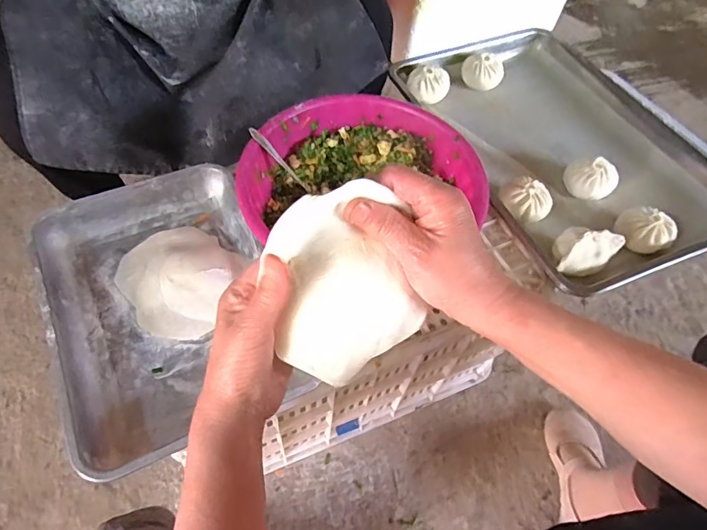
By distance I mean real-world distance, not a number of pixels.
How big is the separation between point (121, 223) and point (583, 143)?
84.1cm

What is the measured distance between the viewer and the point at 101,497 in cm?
76.0

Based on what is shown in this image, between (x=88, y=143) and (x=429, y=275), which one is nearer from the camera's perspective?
(x=429, y=275)

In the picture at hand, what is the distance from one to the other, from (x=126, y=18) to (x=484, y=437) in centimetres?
95.1

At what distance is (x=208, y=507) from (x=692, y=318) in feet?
3.64

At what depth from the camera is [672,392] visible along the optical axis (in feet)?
0.98

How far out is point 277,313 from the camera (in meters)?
0.30

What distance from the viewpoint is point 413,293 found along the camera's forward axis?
1.097ft

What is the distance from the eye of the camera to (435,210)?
0.31 metres

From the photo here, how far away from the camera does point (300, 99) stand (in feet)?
2.85

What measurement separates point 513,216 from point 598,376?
1.627ft

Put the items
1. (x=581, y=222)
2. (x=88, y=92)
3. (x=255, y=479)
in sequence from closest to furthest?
(x=255, y=479) < (x=88, y=92) < (x=581, y=222)

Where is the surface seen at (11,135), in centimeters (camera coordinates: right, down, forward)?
(-57.6, -21.8, 75.6)

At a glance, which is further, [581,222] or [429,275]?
[581,222]

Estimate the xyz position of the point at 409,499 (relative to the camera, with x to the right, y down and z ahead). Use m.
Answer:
(0.092, 0.398, 0.811)

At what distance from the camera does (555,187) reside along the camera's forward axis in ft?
2.92

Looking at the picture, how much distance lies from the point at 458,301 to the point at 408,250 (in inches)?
1.89

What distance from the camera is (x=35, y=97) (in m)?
0.69

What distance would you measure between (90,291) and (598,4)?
2438mm

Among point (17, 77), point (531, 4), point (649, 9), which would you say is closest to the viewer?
point (17, 77)

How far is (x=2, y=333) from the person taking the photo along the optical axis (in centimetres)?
90.1

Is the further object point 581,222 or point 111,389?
point 581,222

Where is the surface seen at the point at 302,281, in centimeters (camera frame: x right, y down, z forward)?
(-3.5, 1.1, 31.8)
